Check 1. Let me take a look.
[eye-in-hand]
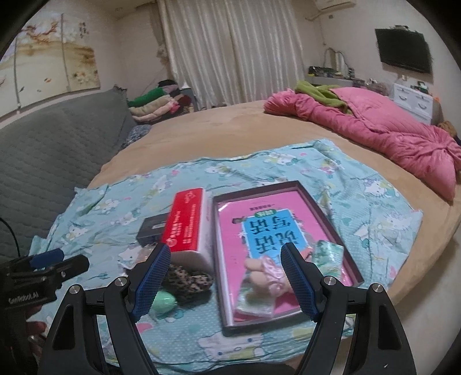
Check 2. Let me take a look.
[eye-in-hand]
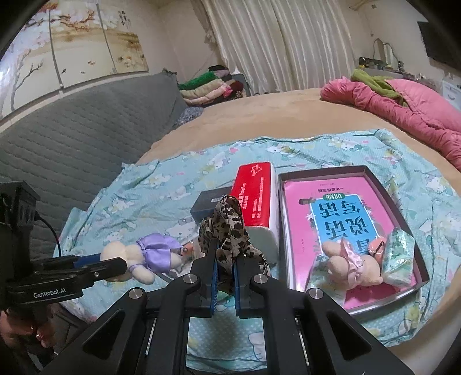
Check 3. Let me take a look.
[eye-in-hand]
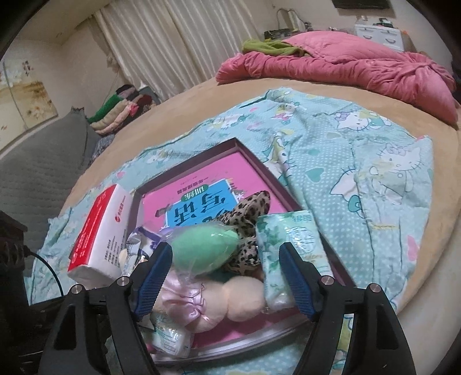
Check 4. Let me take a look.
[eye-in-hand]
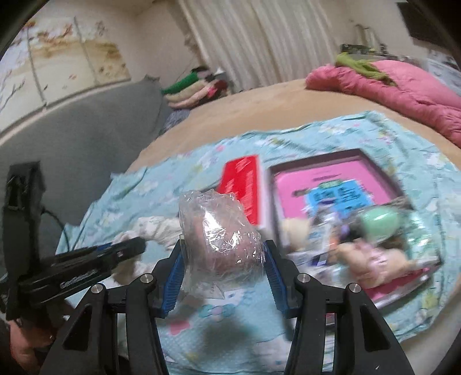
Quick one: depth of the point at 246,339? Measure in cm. 16.2 centimetres.
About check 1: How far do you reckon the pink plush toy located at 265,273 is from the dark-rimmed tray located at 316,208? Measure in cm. 21.6 centimetres.
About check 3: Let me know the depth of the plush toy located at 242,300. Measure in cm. 11.6 centimetres.
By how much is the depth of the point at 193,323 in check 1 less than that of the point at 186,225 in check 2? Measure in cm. 16.8 centimetres.
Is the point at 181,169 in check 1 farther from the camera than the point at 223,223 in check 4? Yes.
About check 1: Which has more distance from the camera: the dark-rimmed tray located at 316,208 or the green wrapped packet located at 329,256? The dark-rimmed tray.
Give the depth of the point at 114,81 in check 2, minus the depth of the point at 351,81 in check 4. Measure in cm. 40.0 centimetres.
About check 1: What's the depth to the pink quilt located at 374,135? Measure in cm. 51.3 centimetres.
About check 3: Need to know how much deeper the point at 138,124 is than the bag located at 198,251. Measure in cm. 104.1 centimetres.
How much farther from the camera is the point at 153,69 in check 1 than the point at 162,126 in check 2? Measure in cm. 83.4 centimetres.
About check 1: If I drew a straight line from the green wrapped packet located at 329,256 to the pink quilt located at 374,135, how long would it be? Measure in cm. 63.7 centimetres.
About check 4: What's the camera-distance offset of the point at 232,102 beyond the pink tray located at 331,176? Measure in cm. 92.1 centimetres.
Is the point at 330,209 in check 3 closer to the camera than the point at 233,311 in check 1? Yes.
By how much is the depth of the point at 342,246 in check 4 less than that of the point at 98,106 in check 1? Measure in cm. 89.9 centimetres.
